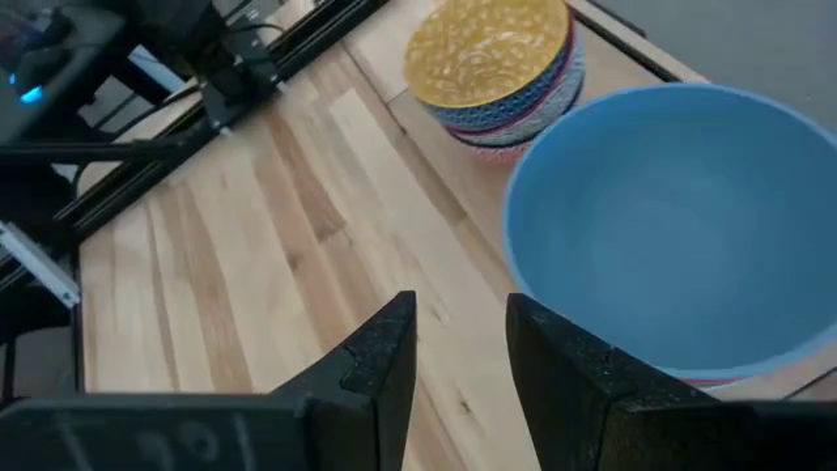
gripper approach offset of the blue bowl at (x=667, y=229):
14 cm.
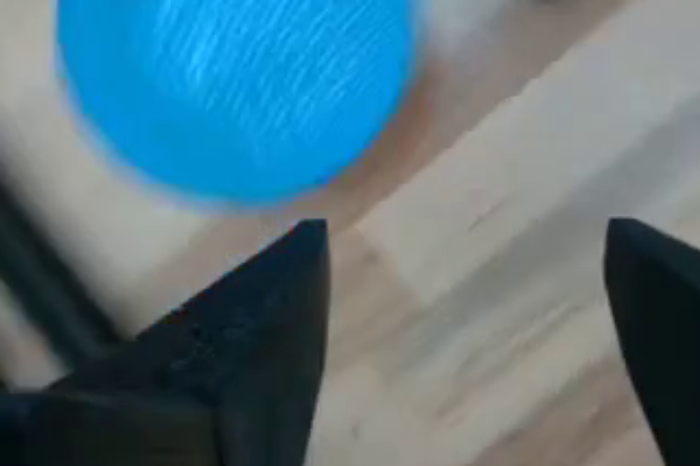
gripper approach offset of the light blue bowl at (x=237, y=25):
15 cm.
